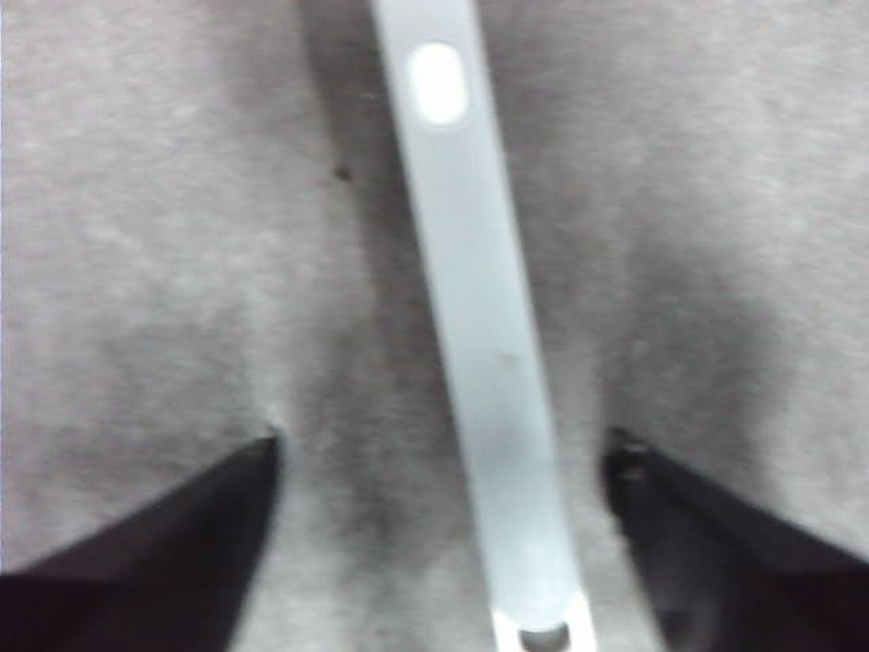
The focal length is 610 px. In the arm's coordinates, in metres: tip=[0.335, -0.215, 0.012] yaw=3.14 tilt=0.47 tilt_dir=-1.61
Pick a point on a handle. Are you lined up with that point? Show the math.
Handle: at (469, 300)
Spot straight below the gripper: (444, 451)
Error right in the image ≈ 0.004 m
Error up in the image ≈ 0.029 m
Image right, in the arm's axes = (cos(yaw), sin(yaw)) = (cos(3.14), sin(3.14)) = (-1.000, 0.002)
Image up, in the arm's axes = (-sin(yaw), cos(yaw)) = (-0.002, -1.000)
Move = error right × image right + error up × image up = 0.004 × (-1.000, 0.002) + 0.029 × (-0.002, -1.000) = (-0.004, -0.029) m
New position = tip + move = (0.335, -0.215) + (-0.004, -0.029) = (0.331, -0.244) m
Length of the move = √((-0.004)² + (-0.029)²) = 0.029 m
Lined up (within 0.02 m)? 0.029 ≥ 0.02, so no
